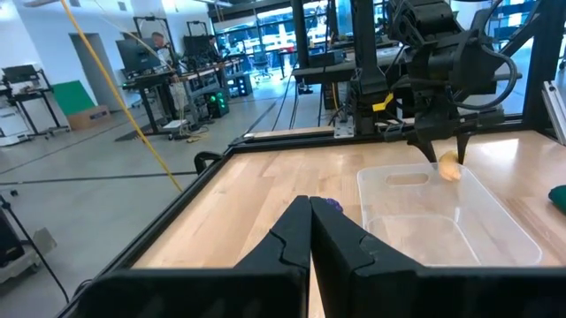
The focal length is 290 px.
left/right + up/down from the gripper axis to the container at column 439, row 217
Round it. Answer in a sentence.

Shift 21 cm right and 16 cm down.

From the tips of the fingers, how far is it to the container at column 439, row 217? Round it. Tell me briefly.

Looks like 36 cm.

